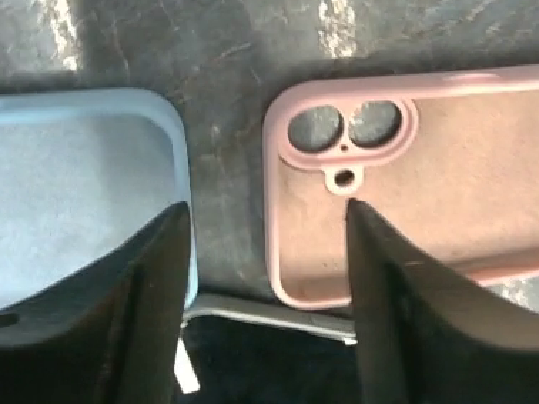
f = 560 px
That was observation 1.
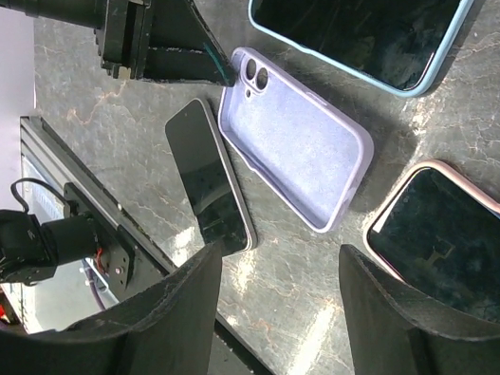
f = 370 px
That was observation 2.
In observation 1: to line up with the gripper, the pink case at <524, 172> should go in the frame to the left.
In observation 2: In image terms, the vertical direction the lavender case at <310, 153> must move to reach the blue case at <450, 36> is up.
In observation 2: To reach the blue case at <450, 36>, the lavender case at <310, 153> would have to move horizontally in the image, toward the right.
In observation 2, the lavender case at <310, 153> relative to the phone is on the left.
